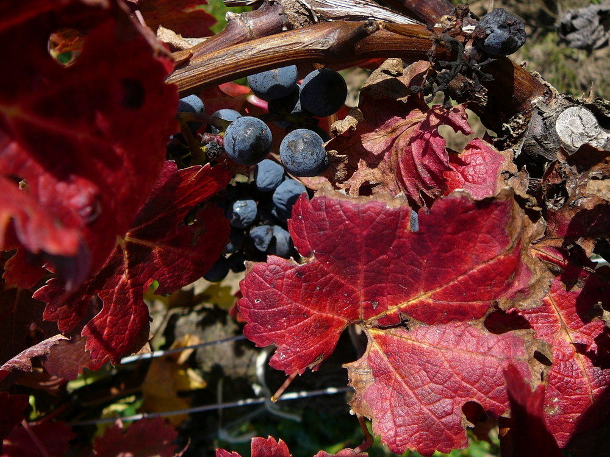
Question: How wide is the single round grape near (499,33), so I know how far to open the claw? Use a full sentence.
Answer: The single round grape near (499,33) is roughly 1.3 centimetres across.

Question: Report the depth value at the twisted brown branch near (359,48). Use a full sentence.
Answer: The range from the camera to the twisted brown branch near (359,48) is 14.9 centimetres.

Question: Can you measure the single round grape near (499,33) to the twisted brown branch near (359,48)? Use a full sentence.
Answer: The vector from the single round grape near (499,33) to the twisted brown branch near (359,48) has a length of 3.4 centimetres.

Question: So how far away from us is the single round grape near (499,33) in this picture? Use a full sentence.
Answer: The estimated depth of the single round grape near (499,33) from the camera is 15.0 centimetres.

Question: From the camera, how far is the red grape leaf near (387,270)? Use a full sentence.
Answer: The estimated depth of the red grape leaf near (387,270) from the camera is 15.8 centimetres.

